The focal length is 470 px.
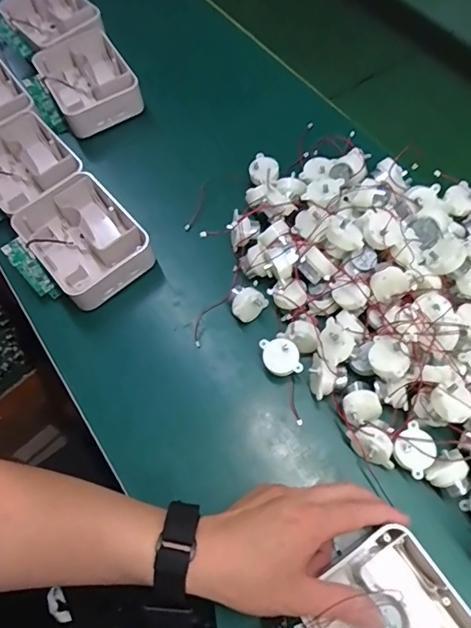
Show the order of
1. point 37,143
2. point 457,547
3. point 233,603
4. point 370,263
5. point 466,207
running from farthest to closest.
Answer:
point 37,143
point 466,207
point 370,263
point 457,547
point 233,603

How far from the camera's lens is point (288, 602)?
313 mm

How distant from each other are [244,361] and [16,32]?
537 millimetres

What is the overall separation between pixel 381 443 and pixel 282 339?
122mm

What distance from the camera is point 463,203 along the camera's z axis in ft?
1.590

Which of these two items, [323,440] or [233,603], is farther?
[323,440]

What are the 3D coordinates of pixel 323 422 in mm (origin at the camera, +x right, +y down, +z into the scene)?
(79, 97, 424)

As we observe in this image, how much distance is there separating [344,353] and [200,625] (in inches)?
9.00

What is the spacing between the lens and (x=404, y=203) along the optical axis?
439 millimetres

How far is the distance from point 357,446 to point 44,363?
889 mm

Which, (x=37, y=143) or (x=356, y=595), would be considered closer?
(x=356, y=595)

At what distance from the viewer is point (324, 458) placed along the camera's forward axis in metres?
0.414

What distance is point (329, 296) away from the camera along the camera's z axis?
0.448m

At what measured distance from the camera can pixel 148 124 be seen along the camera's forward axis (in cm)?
60.5

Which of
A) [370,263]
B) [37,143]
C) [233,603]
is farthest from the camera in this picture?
[37,143]

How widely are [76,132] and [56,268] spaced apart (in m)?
0.187

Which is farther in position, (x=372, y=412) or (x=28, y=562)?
(x=372, y=412)

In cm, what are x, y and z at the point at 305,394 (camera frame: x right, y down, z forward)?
(6.4, 7.4, 43.0)

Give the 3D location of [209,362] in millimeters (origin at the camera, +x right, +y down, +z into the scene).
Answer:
(-25, 47, 461)

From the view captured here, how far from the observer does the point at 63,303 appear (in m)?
0.499

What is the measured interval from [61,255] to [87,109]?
186mm

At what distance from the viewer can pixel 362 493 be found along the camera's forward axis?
368 mm

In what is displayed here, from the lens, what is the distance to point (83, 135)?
58.2 centimetres
